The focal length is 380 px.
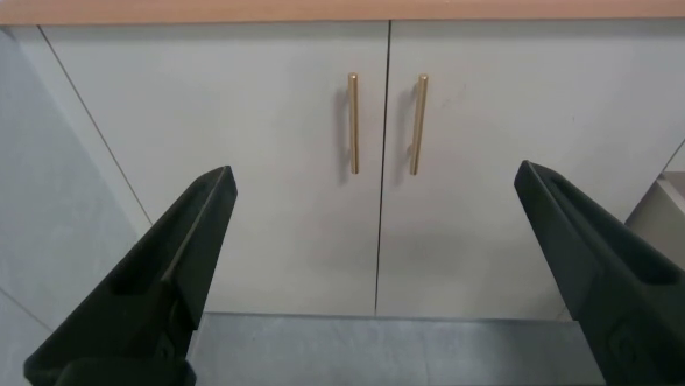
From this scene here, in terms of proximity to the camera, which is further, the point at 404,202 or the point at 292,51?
the point at 404,202

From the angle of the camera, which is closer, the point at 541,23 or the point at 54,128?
the point at 541,23

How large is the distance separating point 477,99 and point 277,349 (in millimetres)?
716

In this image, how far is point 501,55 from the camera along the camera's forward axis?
0.416 meters

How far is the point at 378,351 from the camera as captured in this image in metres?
0.890

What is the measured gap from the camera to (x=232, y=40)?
41.3 cm

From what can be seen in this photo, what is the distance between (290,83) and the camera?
44.7 centimetres

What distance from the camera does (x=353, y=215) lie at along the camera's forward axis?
605 millimetres

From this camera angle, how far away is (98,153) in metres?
0.531

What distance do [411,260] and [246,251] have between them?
0.292 m

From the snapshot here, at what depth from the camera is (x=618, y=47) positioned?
40.7 cm

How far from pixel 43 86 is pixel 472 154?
54.4 cm

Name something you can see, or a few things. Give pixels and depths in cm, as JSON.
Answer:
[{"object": "cabinet doors", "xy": [390, 155], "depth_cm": 52.0}]

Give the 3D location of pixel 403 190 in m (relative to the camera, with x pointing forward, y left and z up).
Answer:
(0.565, -0.089, 0.004)

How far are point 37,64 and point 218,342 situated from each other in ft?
2.231

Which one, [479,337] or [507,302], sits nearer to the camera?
[507,302]

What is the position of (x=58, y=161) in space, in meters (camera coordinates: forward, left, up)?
(0.507, 0.370, 0.041)

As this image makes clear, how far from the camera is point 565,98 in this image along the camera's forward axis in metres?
0.451
